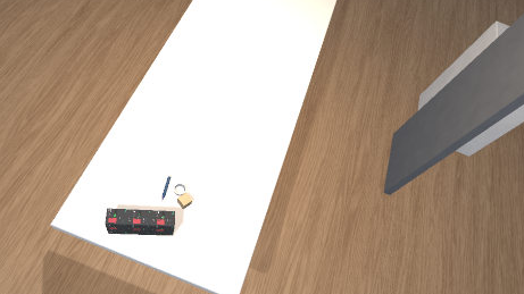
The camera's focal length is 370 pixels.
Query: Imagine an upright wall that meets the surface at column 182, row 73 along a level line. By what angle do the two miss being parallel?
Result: 90 deg.
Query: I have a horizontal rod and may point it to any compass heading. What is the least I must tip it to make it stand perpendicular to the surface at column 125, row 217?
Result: 90 deg.
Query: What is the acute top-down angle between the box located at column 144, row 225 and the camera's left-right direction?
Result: 4 deg.
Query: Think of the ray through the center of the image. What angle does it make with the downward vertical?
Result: 34 deg.
